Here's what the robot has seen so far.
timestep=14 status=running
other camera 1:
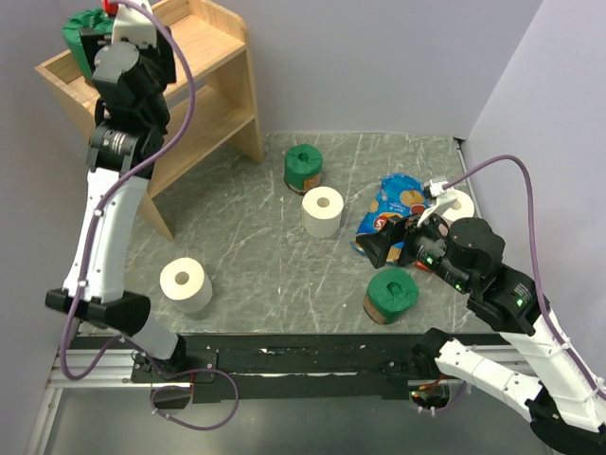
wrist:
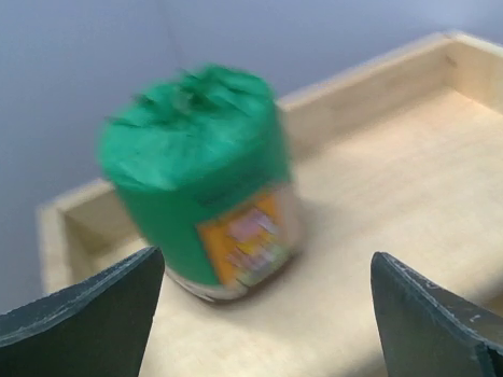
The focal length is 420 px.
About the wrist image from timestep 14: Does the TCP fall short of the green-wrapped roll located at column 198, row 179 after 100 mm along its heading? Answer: no
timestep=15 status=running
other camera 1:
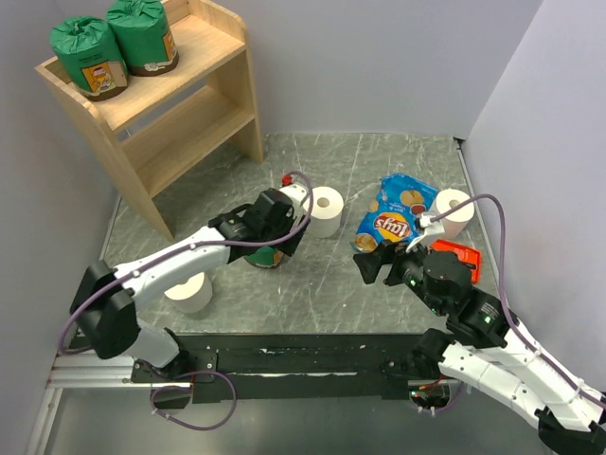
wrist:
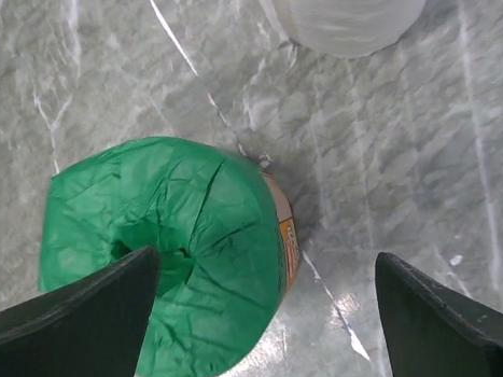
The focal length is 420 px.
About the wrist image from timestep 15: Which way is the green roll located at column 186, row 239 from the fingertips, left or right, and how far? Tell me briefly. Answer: Approximately 35 mm to the left.
